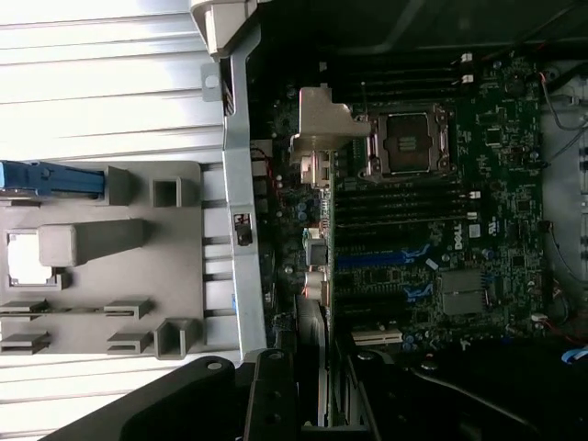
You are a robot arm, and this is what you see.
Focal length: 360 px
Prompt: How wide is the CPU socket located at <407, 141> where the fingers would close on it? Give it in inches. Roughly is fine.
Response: about 3 inches

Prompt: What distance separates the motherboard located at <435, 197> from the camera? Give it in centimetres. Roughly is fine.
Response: about 37 centimetres

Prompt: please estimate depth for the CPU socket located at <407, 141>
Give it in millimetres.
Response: about 368 millimetres

